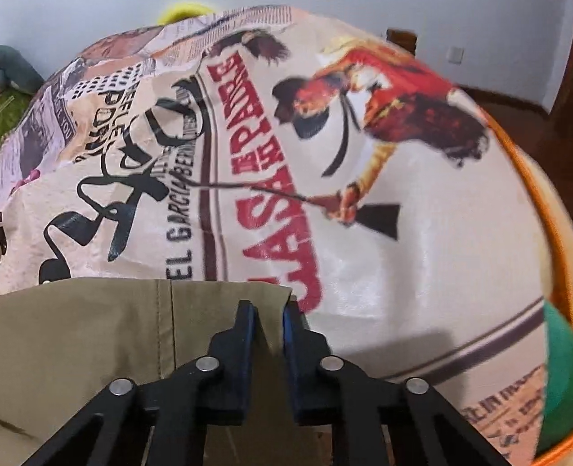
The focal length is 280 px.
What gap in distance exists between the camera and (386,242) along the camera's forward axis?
0.131m

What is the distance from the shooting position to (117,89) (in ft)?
0.933

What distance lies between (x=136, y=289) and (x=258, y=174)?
0.107 metres

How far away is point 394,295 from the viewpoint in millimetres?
119

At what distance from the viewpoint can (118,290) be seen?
0.364 ft

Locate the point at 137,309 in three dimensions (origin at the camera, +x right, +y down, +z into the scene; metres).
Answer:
(-0.067, 0.035, 0.109)

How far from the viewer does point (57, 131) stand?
0.290 metres

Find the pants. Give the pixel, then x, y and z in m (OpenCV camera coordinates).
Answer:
(70, 350), at (-0.099, 0.054, 0.091)

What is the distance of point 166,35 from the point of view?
34.2 centimetres

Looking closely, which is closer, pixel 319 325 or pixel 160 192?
pixel 319 325

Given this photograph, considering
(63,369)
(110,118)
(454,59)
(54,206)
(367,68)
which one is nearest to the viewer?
(63,369)

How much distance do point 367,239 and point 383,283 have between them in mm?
25

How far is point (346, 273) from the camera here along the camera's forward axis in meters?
0.134

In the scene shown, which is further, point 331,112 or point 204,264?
point 331,112

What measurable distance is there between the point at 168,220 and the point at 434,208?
137 millimetres

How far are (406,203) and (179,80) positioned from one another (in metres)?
0.260

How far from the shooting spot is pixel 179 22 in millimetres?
353

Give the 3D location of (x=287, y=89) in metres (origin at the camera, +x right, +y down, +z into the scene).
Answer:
(0.003, -0.111, 0.194)
